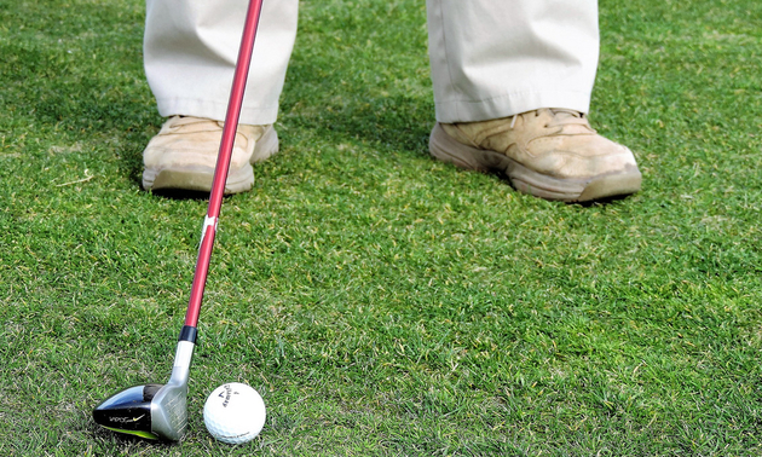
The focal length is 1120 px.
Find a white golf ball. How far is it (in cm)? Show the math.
Pixel: (234, 414)
Endpoints: (203, 412), (265, 414)
Span in the image = √((265 − 203)² + (414 − 412)²) = 62 px
Actual span ≈ 4.3 cm
Depth = focal length × actual span ÷ span in the image = 1120 × 4.3 ÷ 62 = 77.7 cm
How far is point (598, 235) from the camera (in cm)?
105.3
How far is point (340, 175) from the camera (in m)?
1.154
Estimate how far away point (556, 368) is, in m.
0.873
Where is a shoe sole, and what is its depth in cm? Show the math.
Pixel: (532, 177)
Endpoints: (428, 145), (636, 191)
Span in the image = √((636 − 428)² + (191 − 145)²) = 213 px
Actual span ≈ 21.6 cm
Depth = focal length × actual span ÷ span in the image = 1120 × 21.6 ÷ 213 = 113.6 cm
